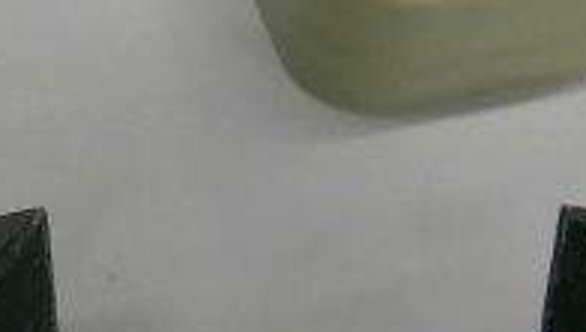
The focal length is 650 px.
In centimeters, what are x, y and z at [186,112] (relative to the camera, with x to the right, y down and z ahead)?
(-2.4, -1.2, 14.6)

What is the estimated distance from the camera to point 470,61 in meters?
0.15

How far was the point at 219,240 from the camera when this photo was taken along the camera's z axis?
0.422ft

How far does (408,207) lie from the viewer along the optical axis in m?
0.14

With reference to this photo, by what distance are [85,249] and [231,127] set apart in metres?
0.04

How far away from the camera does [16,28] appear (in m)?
0.15

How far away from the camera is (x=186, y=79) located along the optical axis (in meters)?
0.15

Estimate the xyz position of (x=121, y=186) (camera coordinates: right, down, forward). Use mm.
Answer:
(-36, 4, 133)

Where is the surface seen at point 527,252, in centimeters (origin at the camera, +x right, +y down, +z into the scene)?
(4.7, 1.8, 13.6)

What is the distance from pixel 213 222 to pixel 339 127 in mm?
38

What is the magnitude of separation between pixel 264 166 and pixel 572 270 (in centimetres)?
6.7

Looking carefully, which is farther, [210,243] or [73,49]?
[73,49]

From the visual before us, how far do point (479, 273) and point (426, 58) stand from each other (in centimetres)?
4.6

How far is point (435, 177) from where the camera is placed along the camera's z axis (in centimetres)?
14.4

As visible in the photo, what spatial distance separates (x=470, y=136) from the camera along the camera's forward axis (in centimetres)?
15.2

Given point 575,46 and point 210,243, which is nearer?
point 210,243

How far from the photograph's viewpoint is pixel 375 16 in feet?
0.43

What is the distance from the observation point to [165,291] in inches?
4.75

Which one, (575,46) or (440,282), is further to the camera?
(575,46)

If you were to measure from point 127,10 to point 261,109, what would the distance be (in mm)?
45
